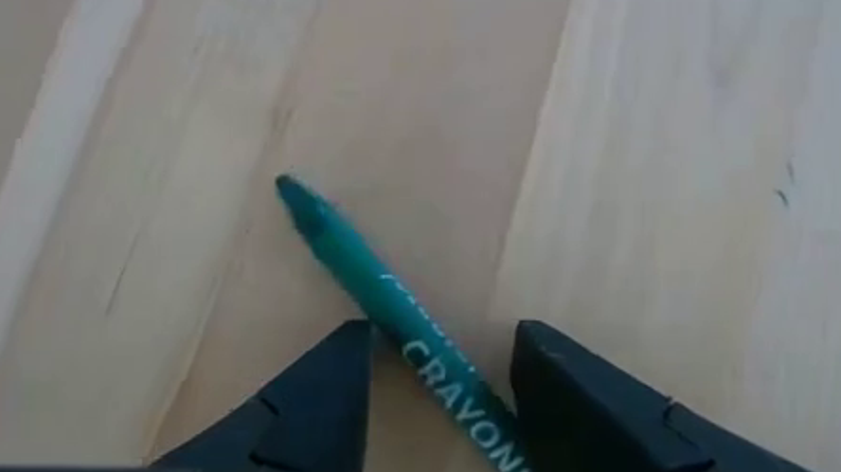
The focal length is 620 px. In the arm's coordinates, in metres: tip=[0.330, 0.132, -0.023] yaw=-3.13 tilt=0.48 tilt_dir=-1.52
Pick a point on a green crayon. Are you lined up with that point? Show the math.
Green crayon: pixel (404, 330)
Spot straight below the gripper: (446, 349)
Offset right in the picture ≈ -0.008 m
Offset up in the picture ≈ 0.004 m
Picture right, in the arm's axes = (cos(yaw), sin(yaw)) = (cos(-3.13), sin(-3.13)) = (-1.000, -0.012)
Picture up, in the arm's axes = (-sin(yaw), cos(yaw)) = (0.012, -1.000)
Move = offset right · picture right + offset up · picture up = -0.008 · (-1.000, -0.012) + 0.004 · (0.012, -1.000) = (0.008, -0.004) m
Goal = tip + move = (0.330, 0.132) + (0.008, -0.004) = (0.338, 0.128) m
Length of the move = √(0.008² + (-0.004)²) = 0.009 m
Lined up (within 0.02 m)? 0.009 < 0.02, so yes
